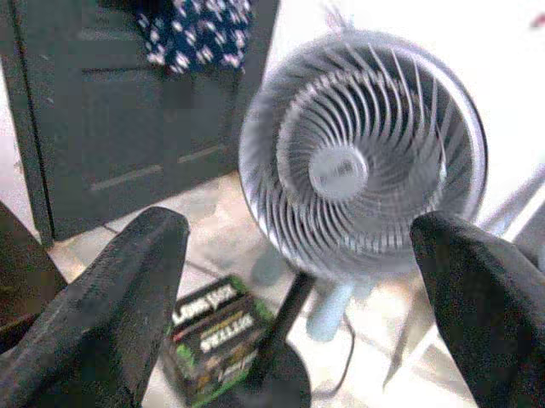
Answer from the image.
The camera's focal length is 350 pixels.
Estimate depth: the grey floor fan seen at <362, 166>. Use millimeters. 343 mm
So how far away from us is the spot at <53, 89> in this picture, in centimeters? 77 cm
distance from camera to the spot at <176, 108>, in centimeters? 104 cm
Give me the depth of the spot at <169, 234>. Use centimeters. 9 cm
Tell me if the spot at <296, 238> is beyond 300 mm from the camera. yes
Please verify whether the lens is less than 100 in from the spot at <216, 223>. yes
